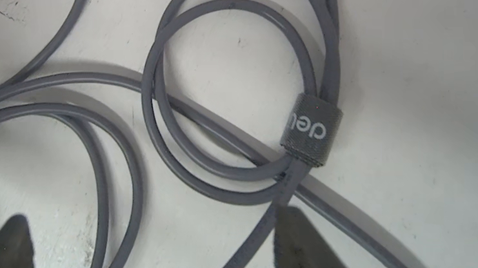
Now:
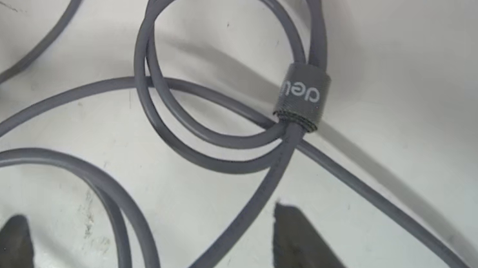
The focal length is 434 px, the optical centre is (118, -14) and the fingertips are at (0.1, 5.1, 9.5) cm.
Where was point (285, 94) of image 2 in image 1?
[290, 128]
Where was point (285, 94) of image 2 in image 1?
[290, 128]
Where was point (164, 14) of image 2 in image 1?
[176, 36]
